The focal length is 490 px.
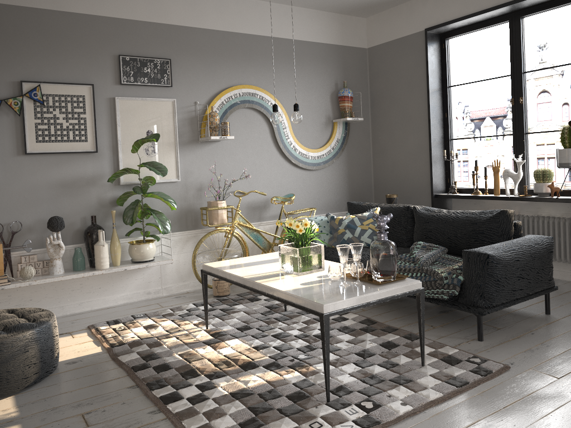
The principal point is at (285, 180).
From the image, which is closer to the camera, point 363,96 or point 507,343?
point 507,343

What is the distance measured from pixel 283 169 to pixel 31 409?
3.50 m

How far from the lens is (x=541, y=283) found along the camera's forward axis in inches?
136

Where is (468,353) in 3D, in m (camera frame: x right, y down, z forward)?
(1.10, 1.04, 2.97)

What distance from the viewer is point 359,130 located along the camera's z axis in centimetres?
617

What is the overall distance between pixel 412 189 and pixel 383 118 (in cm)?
96

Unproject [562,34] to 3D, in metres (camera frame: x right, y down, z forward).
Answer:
(19.12, -10.09, 34.06)

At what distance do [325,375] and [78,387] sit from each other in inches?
56.5

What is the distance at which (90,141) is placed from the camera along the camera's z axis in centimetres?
437

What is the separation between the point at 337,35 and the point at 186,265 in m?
3.24

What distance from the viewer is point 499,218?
3711 millimetres

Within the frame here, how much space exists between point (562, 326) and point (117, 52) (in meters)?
4.23

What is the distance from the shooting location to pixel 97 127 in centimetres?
442

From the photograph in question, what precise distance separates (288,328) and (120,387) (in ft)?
4.07

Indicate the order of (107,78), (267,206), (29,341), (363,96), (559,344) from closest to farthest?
(29,341), (559,344), (107,78), (267,206), (363,96)

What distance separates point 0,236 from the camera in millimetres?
3973

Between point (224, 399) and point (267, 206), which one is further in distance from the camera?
point (267, 206)

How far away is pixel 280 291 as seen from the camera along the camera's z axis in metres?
2.74

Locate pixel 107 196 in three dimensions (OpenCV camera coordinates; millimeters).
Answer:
(-1611, 146, 4475)

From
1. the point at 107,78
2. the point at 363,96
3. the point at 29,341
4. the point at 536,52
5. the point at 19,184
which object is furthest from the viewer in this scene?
the point at 536,52

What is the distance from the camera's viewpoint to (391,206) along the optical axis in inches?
182

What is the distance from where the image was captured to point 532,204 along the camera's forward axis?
486 centimetres

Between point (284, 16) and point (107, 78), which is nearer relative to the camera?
point (107, 78)
